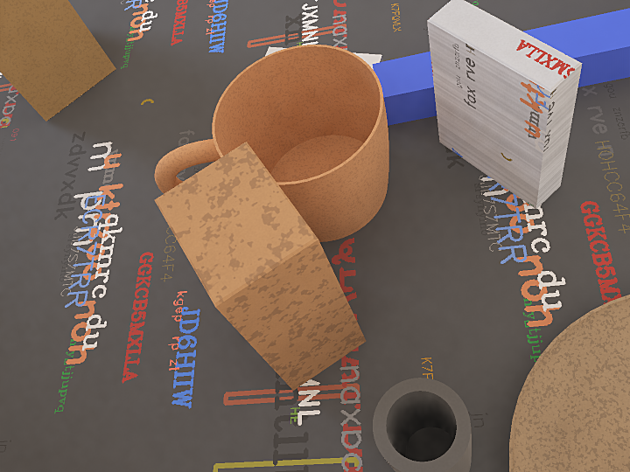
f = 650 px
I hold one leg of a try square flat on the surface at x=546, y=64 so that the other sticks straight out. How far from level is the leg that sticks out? 90°
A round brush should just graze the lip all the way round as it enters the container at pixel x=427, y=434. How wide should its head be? 2.2cm
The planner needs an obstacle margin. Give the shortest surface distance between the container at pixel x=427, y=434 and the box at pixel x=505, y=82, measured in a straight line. 10.4cm
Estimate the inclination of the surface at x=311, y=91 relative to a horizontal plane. 84°
